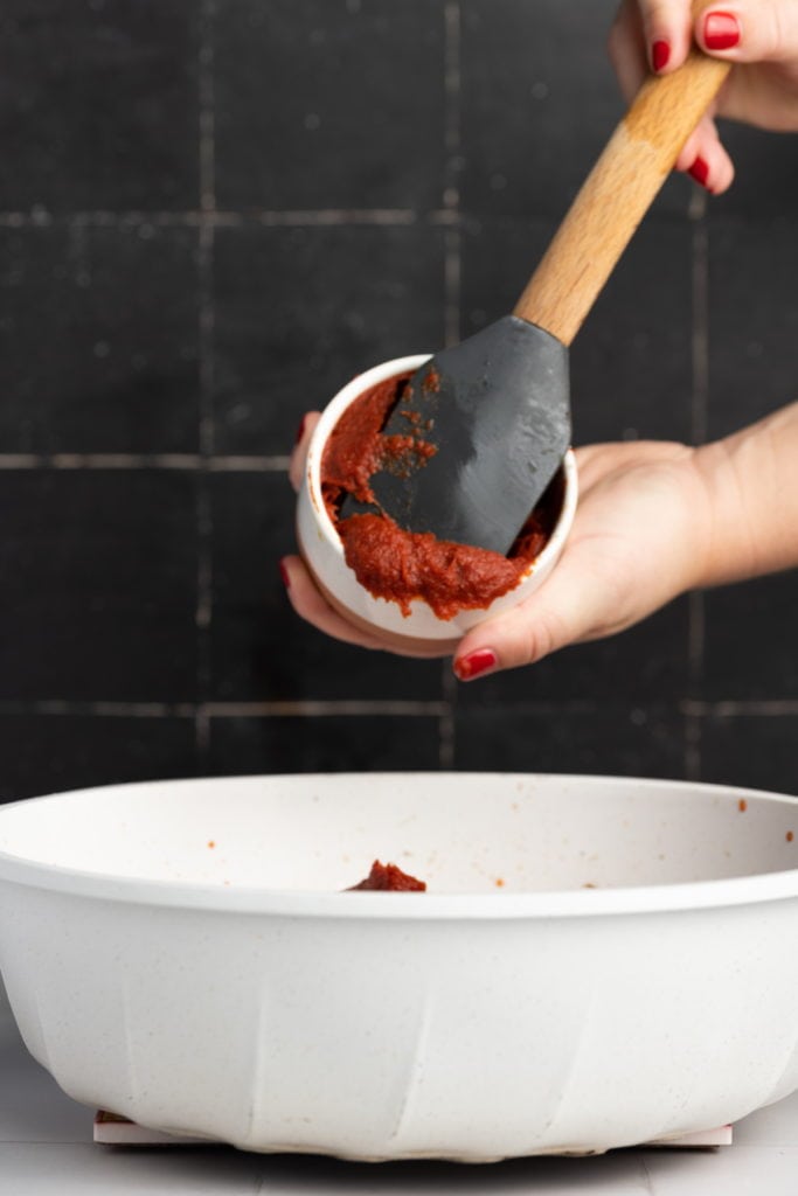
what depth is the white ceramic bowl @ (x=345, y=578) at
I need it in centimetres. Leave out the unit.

73.9

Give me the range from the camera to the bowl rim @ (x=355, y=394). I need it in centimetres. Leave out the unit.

76.7

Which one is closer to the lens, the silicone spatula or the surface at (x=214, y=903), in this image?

surface at (x=214, y=903)

